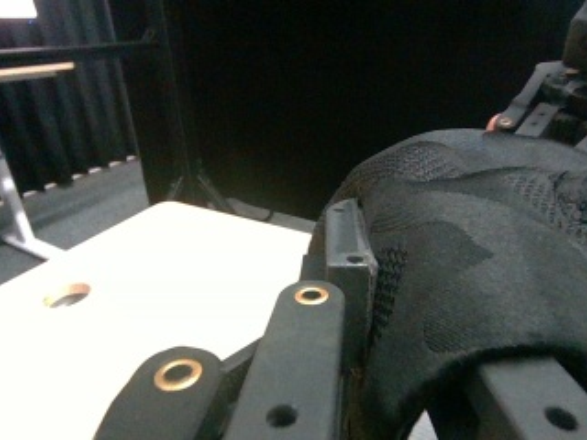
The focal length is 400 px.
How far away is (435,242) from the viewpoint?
0.076 metres

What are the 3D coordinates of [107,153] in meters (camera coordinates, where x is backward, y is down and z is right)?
(-2.416, -0.390, -1.077)

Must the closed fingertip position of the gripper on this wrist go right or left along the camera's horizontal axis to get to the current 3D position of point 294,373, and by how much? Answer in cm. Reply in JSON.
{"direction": "left", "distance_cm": 1.9}

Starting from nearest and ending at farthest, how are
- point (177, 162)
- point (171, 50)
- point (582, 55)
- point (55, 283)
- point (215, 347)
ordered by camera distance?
point (582, 55)
point (215, 347)
point (55, 283)
point (171, 50)
point (177, 162)

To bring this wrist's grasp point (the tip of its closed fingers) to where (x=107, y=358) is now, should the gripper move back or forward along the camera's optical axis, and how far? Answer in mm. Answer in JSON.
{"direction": "forward", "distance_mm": 284}

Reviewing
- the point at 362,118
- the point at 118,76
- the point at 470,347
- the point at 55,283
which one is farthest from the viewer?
the point at 118,76

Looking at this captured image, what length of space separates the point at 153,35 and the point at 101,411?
1233 millimetres

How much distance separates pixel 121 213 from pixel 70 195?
0.420 meters

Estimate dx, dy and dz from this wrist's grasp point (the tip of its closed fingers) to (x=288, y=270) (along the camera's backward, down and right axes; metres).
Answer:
(-0.405, 0.058, -0.024)

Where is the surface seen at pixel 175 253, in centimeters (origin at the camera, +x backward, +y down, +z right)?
(-55.8, 4.6, -15.9)

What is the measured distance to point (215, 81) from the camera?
4.243 feet

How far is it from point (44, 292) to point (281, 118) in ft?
2.814

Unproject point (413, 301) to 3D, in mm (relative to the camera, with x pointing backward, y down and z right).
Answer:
(-73, 15, 22)

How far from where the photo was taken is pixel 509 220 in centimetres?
7.4

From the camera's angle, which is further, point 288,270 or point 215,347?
point 288,270

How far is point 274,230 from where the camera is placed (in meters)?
0.614

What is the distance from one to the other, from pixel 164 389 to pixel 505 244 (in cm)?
6.2

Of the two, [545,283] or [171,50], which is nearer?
[545,283]

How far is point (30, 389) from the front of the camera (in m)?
0.368

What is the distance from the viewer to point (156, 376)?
62 millimetres

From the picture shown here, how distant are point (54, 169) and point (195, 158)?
1139 mm

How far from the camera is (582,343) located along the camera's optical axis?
0.058m

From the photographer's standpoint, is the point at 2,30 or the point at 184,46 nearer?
the point at 184,46

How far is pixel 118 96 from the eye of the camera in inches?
93.45

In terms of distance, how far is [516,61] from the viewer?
2.622 ft

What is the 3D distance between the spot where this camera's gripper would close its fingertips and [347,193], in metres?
0.018

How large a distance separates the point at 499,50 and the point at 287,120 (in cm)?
60.6
